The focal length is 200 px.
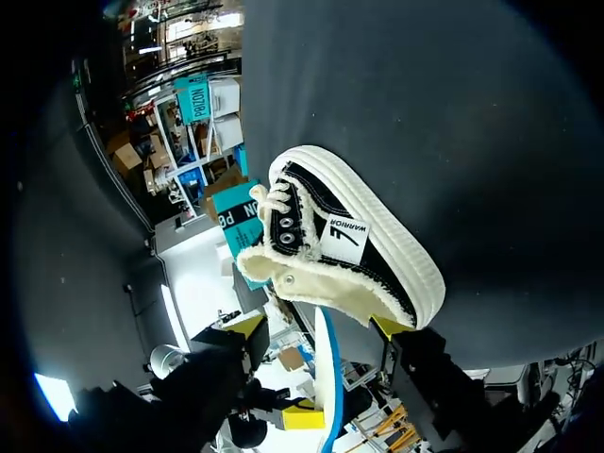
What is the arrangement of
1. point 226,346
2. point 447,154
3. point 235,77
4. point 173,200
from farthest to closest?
point 173,200
point 235,77
point 447,154
point 226,346

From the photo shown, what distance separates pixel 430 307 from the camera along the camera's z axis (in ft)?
0.426

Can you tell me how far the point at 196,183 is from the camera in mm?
2673

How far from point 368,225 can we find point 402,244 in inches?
1.25

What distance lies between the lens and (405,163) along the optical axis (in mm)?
128

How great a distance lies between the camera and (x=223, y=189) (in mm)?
2062

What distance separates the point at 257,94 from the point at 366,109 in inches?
12.42

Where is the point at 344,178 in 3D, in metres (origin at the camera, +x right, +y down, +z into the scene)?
(0.028, -0.058, 0.179)

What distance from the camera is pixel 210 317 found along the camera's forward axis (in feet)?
9.058

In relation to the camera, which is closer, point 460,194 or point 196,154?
point 460,194

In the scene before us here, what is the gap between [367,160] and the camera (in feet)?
0.533

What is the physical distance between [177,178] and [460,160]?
303.3cm

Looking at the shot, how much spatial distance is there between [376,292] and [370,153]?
0.114 m

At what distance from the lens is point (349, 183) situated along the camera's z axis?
0.578 feet

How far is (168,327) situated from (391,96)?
3.412 metres

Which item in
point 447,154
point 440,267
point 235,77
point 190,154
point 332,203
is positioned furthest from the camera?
point 190,154

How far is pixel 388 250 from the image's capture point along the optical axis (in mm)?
145

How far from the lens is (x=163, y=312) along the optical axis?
7.474 feet

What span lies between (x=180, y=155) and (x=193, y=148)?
1.002 feet

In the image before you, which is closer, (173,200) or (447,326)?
(447,326)

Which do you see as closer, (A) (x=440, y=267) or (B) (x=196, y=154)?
(A) (x=440, y=267)

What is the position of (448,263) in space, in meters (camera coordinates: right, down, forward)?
(0.101, 0.018, 0.125)

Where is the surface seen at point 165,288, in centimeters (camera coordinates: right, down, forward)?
(-240.4, 77.2, 247.3)
